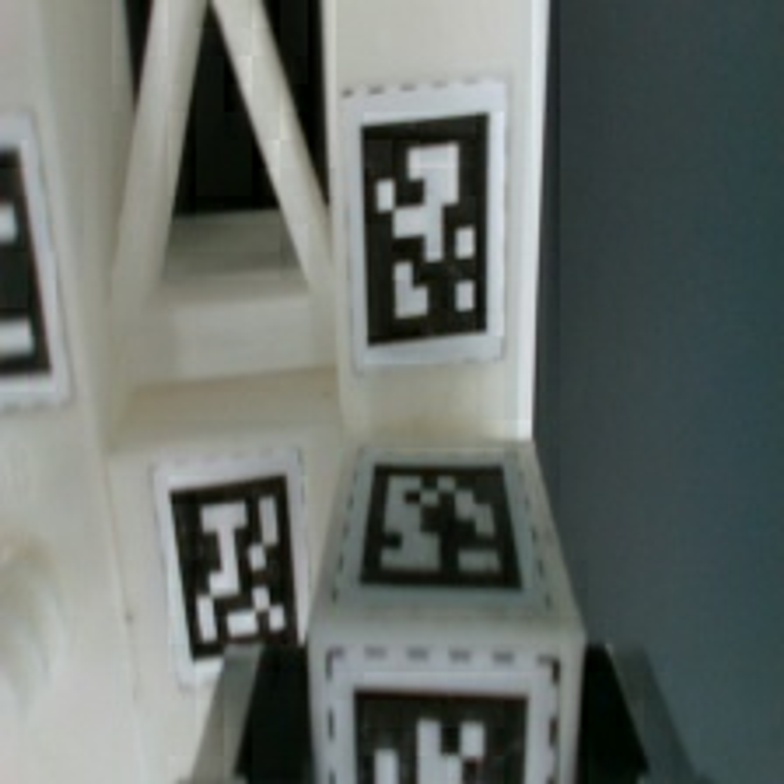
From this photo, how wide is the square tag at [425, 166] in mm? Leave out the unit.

25

